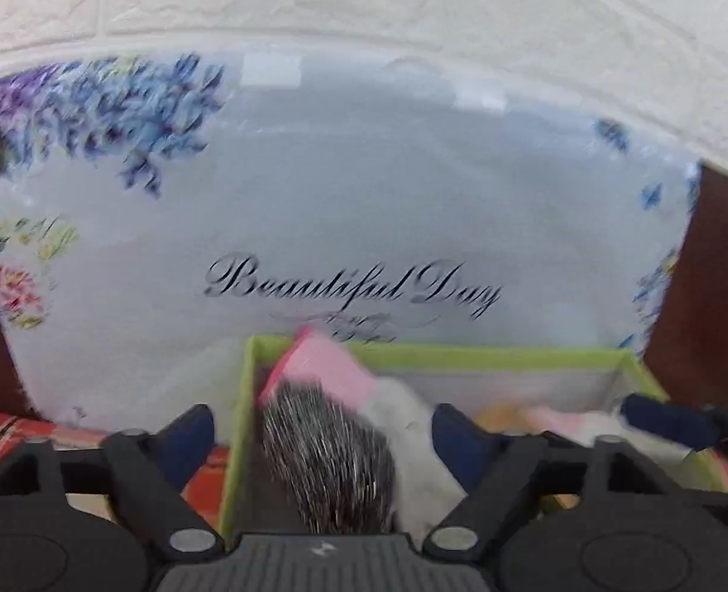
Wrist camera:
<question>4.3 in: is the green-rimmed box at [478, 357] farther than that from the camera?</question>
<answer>yes</answer>
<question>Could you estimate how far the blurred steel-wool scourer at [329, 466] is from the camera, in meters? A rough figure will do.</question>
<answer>Estimated at 0.19 m.</answer>
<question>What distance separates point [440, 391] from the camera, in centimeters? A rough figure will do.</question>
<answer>Its depth is about 28 cm.</answer>
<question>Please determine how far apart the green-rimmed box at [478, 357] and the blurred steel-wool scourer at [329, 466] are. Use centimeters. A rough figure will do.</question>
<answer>approx 13 cm</answer>
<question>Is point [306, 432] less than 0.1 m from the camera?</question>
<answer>no</answer>
